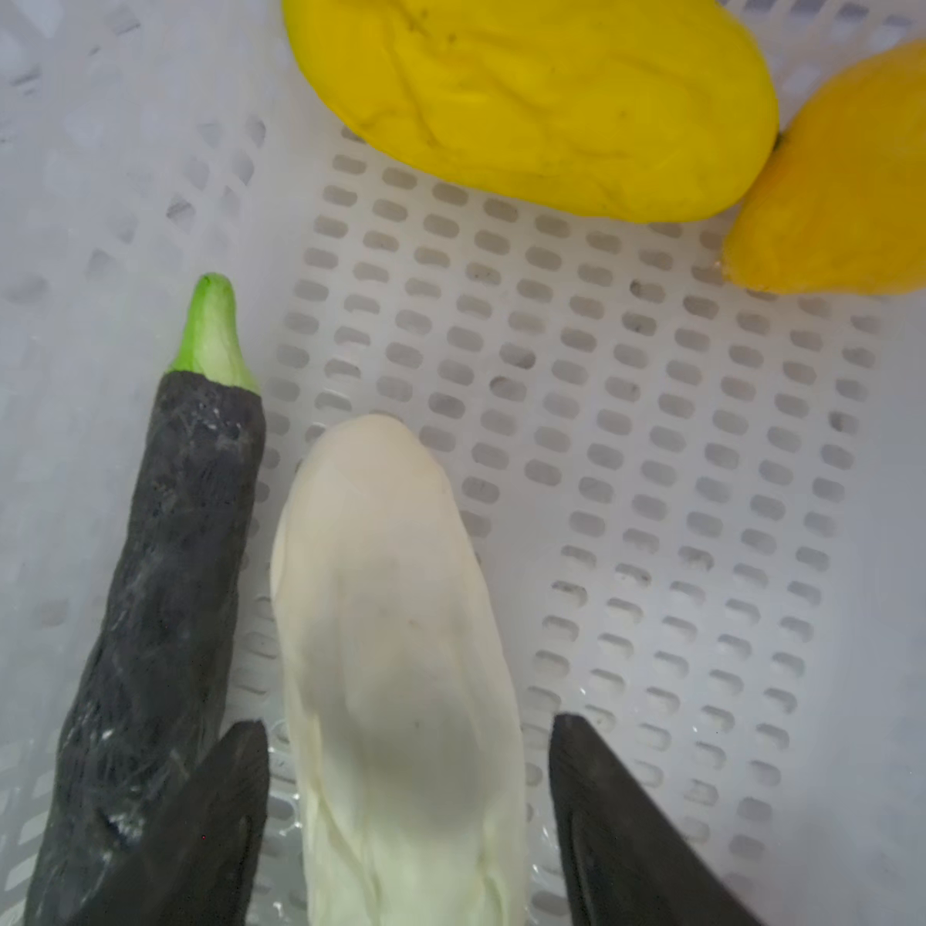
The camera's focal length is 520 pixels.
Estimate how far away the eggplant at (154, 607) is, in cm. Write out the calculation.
Physical span ≈ 3.0 cm
Opposite edges: (108, 595), (234, 630)
Span in the image = sqrt((234 - 108)^2 + (630 - 595)^2) = 131 px
Distance = focal length * physical span / span in the image = 520 * 3.0 / 131 = 11.9 cm
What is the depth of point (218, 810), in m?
0.073
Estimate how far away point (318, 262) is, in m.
0.155
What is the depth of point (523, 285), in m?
0.155
